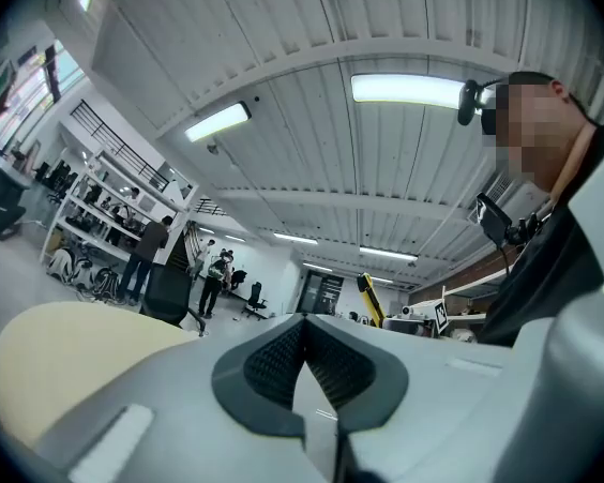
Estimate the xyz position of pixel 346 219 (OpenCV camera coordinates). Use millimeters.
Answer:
(902, -455, 3185)

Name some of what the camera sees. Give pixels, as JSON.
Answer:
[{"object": "tabletop", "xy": [58, 347]}]

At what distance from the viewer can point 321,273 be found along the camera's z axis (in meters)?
5.574

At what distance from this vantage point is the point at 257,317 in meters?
4.890

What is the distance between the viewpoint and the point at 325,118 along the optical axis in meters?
1.435

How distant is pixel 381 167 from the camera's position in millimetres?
1769

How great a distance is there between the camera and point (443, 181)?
153.5 centimetres

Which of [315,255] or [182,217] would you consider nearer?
[182,217]

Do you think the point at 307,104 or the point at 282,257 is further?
the point at 282,257

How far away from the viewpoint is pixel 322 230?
4.045 m

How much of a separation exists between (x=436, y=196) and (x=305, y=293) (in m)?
4.698

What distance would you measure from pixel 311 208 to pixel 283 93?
2167 mm

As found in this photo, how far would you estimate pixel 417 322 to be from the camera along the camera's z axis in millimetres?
254

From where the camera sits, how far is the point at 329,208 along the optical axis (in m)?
3.029

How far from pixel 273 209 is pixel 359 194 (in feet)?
7.041

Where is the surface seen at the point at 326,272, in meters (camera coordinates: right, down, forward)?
(0.837, 1.089, 5.547)

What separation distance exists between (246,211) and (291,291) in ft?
9.851

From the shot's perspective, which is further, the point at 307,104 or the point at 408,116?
the point at 307,104
